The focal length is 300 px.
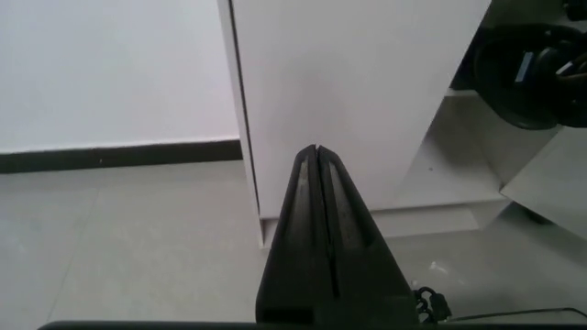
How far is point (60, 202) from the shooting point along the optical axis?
0.67 metres

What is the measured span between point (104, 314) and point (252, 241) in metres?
0.29

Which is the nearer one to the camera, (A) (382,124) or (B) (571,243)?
(A) (382,124)

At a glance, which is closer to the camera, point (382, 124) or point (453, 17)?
point (453, 17)

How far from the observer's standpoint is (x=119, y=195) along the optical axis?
0.68 metres

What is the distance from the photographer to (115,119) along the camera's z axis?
63.1 centimetres

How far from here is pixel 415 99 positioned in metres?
0.34

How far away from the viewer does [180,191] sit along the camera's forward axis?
686 millimetres

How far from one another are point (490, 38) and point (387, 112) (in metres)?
0.15

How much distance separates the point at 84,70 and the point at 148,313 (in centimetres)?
46.3

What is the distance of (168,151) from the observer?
0.70 meters

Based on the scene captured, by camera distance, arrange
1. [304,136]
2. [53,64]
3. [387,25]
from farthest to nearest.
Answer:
1. [53,64]
2. [304,136]
3. [387,25]

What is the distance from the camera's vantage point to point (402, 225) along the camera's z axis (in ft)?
2.11

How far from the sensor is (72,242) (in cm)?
61.2

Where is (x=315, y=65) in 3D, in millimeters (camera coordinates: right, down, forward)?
(24, -102, 296)

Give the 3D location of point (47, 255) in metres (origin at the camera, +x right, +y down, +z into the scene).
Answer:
(-0.491, 0.176, 0.597)

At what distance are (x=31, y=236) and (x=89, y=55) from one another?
15.77 inches

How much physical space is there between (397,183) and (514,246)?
0.39m

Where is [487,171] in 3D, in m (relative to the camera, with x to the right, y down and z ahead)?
(0.389, 0.007, 0.579)

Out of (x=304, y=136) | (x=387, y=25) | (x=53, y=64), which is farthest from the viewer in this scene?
(x=53, y=64)

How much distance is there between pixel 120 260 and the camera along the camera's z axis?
1.945 feet

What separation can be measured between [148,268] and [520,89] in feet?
2.19

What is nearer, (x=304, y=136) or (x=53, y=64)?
(x=304, y=136)
